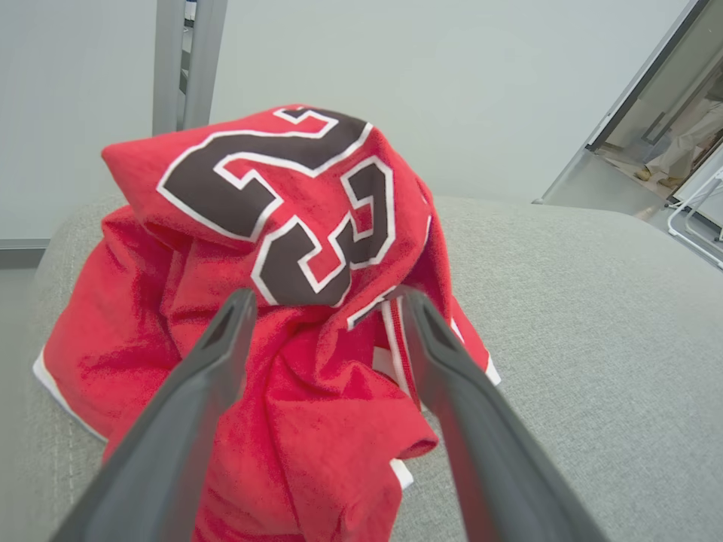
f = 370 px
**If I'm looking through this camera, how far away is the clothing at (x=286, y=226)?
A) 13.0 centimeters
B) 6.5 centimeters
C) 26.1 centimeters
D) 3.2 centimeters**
A

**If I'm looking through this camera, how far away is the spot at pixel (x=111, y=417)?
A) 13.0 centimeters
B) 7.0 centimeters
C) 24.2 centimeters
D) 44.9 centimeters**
A

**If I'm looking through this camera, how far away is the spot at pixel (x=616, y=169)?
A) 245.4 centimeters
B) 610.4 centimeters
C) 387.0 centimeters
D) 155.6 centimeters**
C

